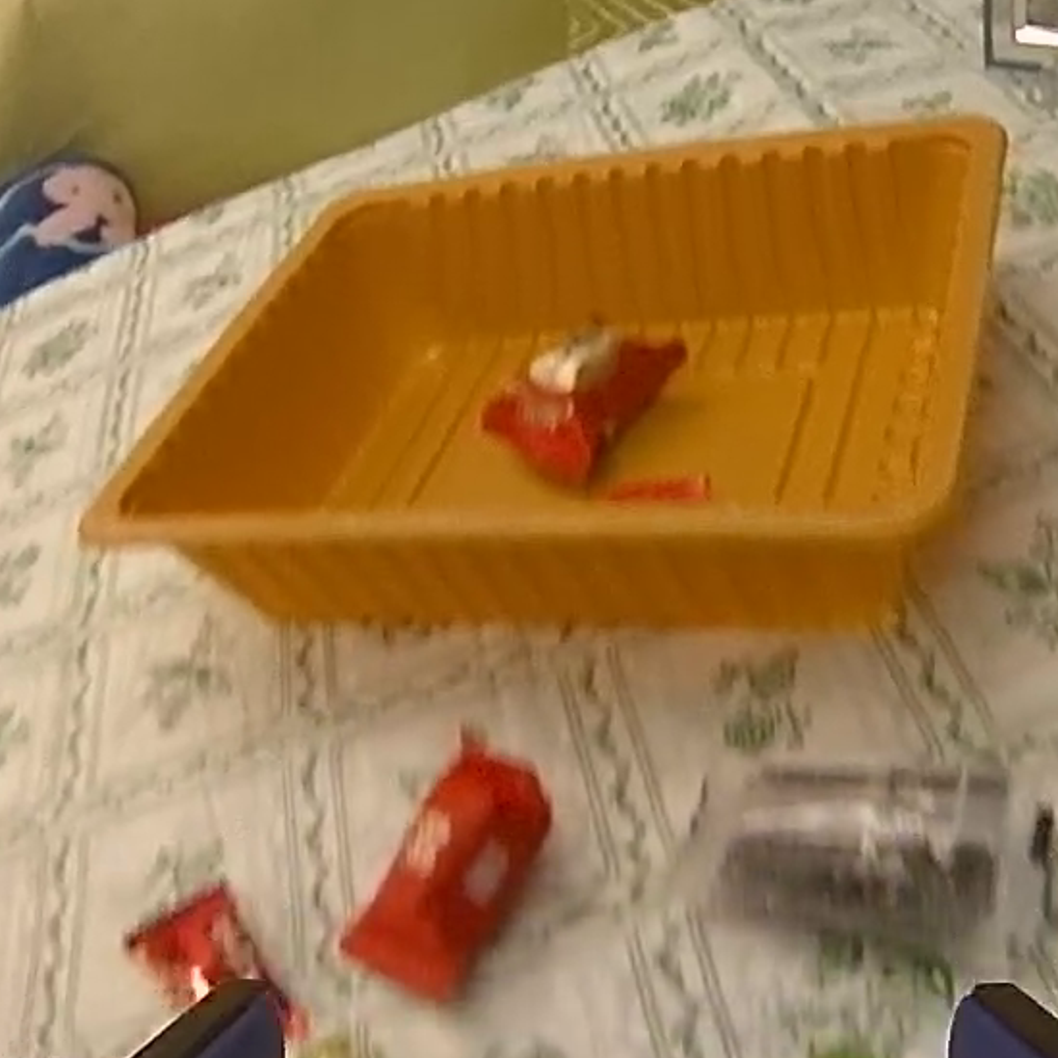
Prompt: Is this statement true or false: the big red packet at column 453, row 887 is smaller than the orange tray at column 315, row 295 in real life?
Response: True

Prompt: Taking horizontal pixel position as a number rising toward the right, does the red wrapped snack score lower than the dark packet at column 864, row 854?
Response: Yes

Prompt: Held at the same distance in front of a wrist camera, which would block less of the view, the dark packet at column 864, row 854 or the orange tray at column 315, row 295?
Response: The dark packet

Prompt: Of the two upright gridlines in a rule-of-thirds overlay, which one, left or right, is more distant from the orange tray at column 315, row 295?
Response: Right

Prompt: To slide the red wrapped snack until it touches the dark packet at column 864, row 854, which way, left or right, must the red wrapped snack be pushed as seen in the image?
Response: Right

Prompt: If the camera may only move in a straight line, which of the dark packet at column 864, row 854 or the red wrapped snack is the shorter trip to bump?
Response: The dark packet

